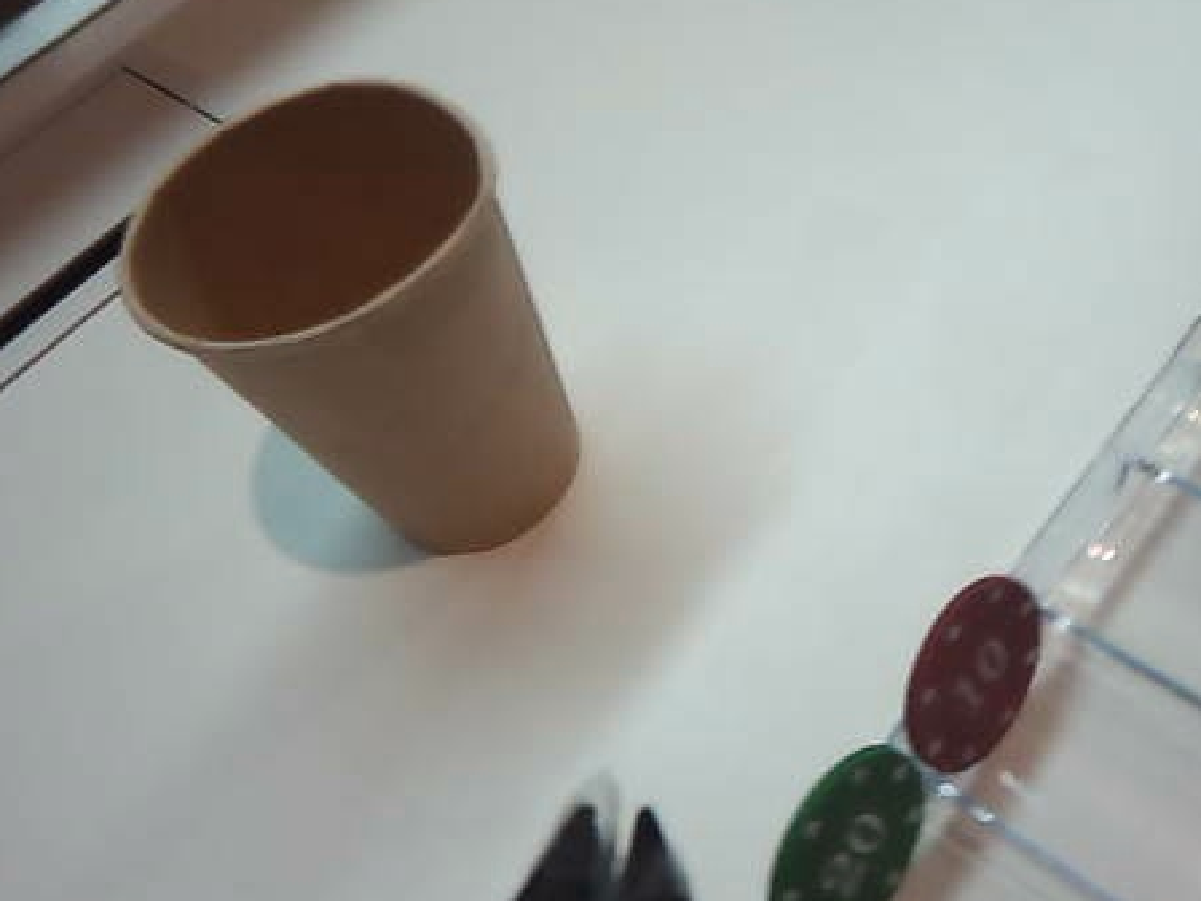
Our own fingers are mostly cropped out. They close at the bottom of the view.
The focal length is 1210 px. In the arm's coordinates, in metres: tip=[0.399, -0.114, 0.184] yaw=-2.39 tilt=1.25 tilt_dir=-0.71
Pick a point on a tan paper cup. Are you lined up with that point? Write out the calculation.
Tan paper cup: pixel (371, 328)
Spot straight below the gripper: below the picture
Offset right in the picture ≈ -0.073 m
Offset up in the picture ≈ 0.115 m
Picture right, in the arm's axes = (cos(yaw), sin(yaw)) = (cos(-2.39), sin(-2.39)) = (-0.731, -0.683)
Picture up, in the arm's axes = (-sin(yaw), cos(yaw)) = (0.683, -0.731)
Move = offset right × picture right + offset up × picture up = -0.073 × (-0.731, -0.683) + 0.115 × (0.683, -0.731) = (0.132, -0.034) m
Goal = tip + move = (0.399, -0.114) + (0.132, -0.034) = (0.531, -0.148) m
Length of the move = √(0.132² + (-0.034)²) = 0.136 m
Lined up (within 0.02 m)? 0.136 ≥ 0.02, so no
